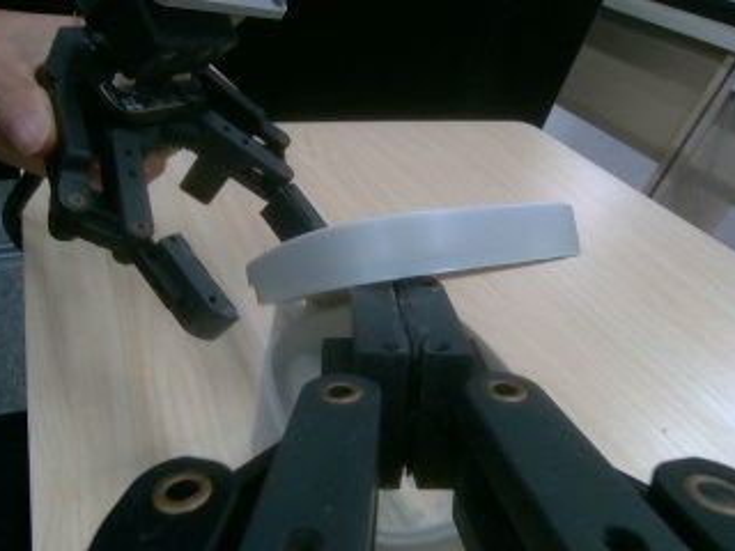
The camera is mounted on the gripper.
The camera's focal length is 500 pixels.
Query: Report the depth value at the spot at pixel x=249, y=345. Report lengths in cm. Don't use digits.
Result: twenty-seven centimetres
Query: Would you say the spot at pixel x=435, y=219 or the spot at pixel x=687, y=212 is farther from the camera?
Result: the spot at pixel x=687, y=212
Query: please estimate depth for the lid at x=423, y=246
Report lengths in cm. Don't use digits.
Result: ten centimetres
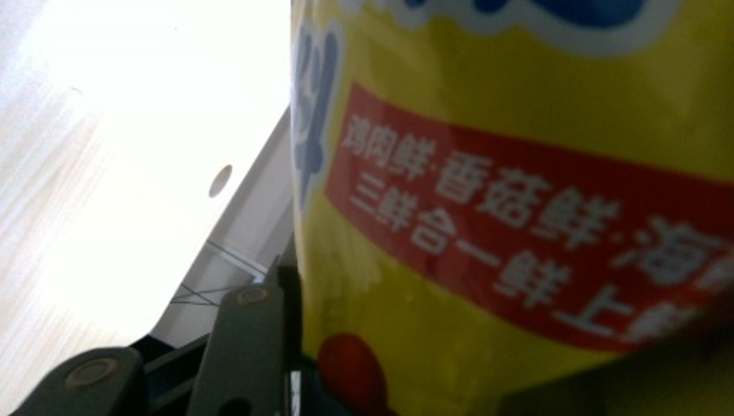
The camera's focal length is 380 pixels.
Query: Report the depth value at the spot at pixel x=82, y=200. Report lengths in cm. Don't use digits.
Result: twenty-one centimetres
